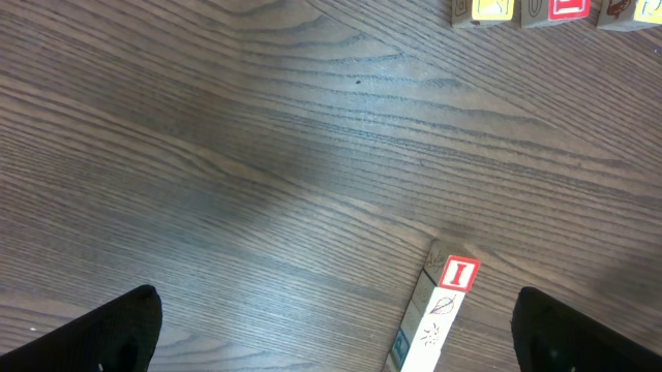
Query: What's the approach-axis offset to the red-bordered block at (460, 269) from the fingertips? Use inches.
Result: 5.8 inches.
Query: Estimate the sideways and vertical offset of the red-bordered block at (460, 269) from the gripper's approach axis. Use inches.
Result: Right 4.2 inches, down 4.3 inches.
